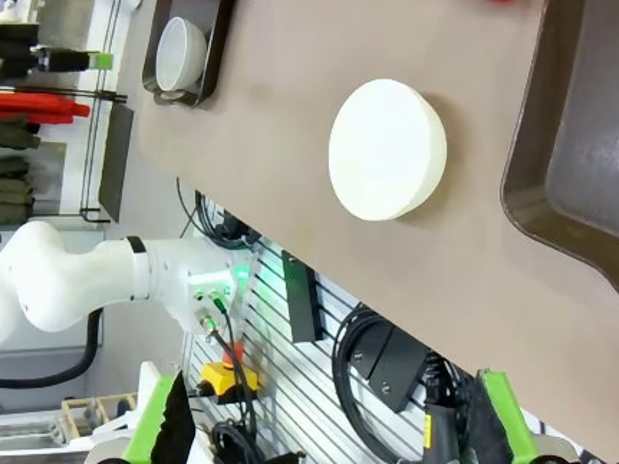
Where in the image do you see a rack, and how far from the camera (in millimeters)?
[108, 96], 3274 millimeters

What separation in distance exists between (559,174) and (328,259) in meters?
0.260

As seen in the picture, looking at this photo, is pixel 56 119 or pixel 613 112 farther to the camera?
pixel 56 119

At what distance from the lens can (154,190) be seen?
2.741 m

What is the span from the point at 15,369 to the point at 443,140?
3.626 metres

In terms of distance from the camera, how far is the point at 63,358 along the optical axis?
3365mm

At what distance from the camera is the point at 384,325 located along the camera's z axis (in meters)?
0.644

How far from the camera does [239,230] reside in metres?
0.910

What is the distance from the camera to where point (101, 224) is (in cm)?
366.3

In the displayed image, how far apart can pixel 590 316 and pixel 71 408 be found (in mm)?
3407

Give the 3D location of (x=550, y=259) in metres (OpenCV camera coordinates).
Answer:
(0.168, 0.019, 0.338)

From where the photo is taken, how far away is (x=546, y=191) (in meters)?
0.336

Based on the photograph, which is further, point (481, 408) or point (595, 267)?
point (595, 267)

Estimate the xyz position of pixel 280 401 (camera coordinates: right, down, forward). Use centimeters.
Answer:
(-4.9, 28.4, 84.5)

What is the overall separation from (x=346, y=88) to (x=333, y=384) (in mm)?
413

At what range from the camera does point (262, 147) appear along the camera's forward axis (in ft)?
2.061

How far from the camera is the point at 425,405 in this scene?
551 mm

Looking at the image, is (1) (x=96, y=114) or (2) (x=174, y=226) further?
(1) (x=96, y=114)
